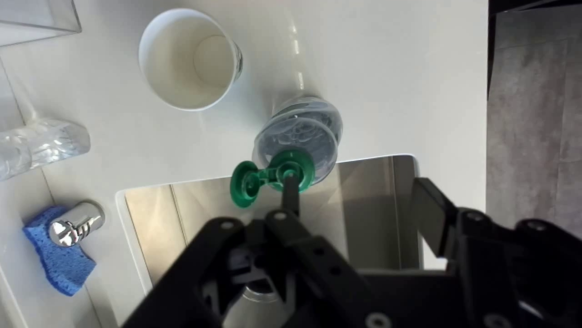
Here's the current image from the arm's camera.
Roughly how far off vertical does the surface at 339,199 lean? 89°.
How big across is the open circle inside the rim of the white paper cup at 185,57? 8 cm.
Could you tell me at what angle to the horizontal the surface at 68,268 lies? 76°.
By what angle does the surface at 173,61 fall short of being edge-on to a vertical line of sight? 3°.
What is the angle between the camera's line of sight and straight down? 17°.
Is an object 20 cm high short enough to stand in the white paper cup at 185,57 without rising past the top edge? No.
